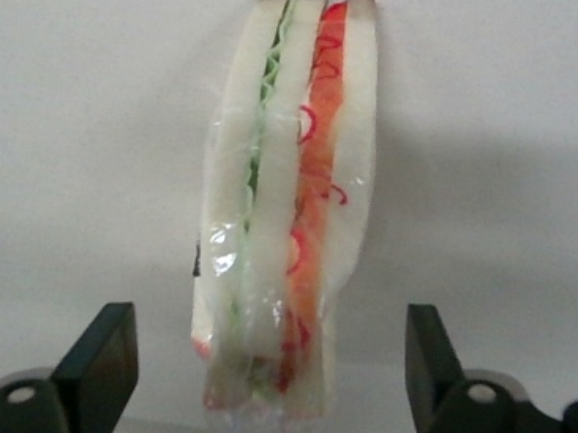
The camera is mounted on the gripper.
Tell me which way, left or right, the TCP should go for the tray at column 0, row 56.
Left
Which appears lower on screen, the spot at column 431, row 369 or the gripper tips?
The spot at column 431, row 369
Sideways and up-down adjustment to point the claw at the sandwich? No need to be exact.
0 centimeters to the right / 3 centimeters up
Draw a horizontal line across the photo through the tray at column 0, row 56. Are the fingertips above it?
No
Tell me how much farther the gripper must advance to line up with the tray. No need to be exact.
9 centimeters
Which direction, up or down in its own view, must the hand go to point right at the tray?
Up
